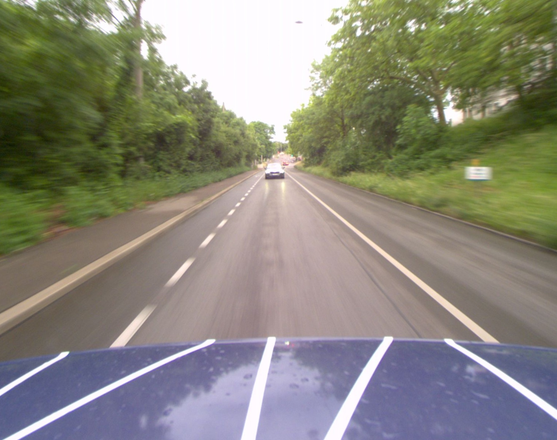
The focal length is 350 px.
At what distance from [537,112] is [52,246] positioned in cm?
1817

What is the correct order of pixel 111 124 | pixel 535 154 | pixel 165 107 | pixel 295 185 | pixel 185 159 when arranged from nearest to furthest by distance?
pixel 111 124
pixel 535 154
pixel 165 107
pixel 185 159
pixel 295 185

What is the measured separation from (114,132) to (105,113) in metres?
1.77

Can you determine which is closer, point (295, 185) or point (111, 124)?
point (111, 124)

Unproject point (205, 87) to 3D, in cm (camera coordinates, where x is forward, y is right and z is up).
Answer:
(1959, -437, 789)

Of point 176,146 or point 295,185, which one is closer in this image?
point 176,146

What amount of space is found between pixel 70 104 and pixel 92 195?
3.51m

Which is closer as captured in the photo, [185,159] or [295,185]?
[185,159]

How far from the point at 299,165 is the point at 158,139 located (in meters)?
62.0

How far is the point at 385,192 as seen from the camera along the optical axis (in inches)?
644

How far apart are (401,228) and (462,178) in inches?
201

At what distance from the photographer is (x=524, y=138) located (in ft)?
45.3

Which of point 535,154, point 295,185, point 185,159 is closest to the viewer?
point 535,154

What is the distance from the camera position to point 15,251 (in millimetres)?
5767

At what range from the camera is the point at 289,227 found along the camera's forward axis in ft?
29.0

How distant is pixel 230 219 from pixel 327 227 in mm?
3033

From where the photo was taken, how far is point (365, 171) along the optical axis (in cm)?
2537

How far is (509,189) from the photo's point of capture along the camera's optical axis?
1039cm

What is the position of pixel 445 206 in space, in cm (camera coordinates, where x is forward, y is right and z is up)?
(1088, 517, 45)

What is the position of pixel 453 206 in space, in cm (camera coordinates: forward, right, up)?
(1042, 518, 46)

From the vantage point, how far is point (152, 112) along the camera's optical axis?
1433cm

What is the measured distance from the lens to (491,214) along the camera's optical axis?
8.87 metres

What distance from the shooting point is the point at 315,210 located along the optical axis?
11580 millimetres
